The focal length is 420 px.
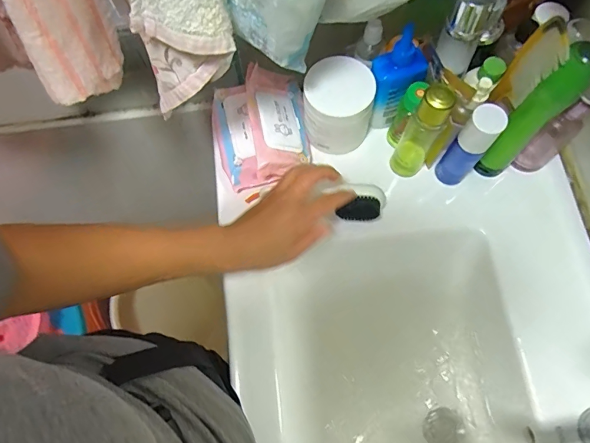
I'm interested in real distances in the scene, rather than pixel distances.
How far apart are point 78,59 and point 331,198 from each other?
286 mm

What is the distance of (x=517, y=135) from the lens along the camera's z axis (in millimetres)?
496

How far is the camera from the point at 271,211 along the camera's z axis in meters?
0.46

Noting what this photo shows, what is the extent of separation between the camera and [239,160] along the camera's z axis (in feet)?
1.88

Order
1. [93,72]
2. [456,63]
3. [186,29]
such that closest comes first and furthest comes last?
[186,29] → [93,72] → [456,63]

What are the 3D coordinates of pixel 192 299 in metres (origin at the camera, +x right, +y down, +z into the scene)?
(-0.274, 0.208, 1.127)

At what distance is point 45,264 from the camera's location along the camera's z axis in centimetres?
36.0

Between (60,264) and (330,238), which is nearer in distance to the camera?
(60,264)

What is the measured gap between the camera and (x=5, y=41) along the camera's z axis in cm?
42.3

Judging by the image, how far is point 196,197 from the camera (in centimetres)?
91.1

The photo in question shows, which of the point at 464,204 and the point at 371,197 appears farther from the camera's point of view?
the point at 464,204

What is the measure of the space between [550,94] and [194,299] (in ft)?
3.08

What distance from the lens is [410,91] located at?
0.51m

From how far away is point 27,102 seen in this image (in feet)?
1.96

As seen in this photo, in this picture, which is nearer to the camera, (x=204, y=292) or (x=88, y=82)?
(x=88, y=82)

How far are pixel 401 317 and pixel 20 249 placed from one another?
0.49m

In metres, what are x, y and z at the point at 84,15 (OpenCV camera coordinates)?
(-0.180, -0.177, 0.363)

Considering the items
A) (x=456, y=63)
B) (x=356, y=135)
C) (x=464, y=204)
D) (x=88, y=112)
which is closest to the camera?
(x=456, y=63)

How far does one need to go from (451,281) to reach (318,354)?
0.22m

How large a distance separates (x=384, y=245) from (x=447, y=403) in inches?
9.48

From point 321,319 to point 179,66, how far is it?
0.39m

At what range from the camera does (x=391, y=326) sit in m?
0.63

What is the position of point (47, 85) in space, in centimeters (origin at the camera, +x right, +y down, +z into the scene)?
(-22.0, -12.1, 37.7)
